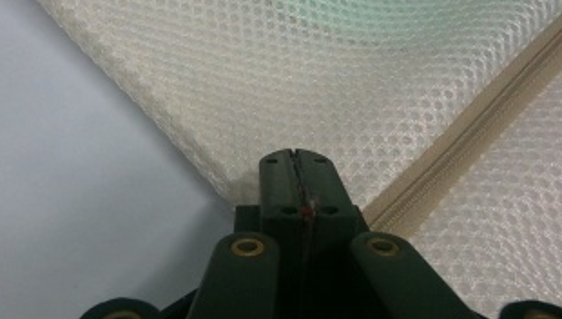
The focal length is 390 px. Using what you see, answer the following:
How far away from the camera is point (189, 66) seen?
0.415 feet

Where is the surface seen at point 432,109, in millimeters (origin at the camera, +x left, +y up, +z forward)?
(-47, 16, 127)

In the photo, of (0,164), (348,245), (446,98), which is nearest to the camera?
(348,245)

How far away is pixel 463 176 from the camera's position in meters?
0.127

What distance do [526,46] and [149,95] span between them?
5.29 inches

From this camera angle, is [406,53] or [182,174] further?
[406,53]

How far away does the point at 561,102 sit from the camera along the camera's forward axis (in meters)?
0.147

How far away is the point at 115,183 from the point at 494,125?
0.404 feet

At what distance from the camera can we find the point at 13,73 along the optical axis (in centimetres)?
12.0

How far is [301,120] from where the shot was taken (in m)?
0.124

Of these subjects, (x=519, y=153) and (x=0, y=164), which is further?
(x=519, y=153)

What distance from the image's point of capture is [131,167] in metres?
0.112

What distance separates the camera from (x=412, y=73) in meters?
0.136

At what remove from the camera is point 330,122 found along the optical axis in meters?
0.124

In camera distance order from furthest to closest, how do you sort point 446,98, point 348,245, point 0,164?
point 446,98
point 0,164
point 348,245

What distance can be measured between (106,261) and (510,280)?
0.335 ft

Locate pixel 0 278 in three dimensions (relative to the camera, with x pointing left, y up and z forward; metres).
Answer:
(0.071, -0.030, 0.094)

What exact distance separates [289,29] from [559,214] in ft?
0.342

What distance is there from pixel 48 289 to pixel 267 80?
8.8cm

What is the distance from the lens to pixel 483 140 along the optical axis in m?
0.133

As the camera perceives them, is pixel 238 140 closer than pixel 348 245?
No

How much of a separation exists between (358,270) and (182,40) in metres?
0.098

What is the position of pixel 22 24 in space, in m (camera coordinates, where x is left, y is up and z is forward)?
(0.088, 0.046, 0.129)
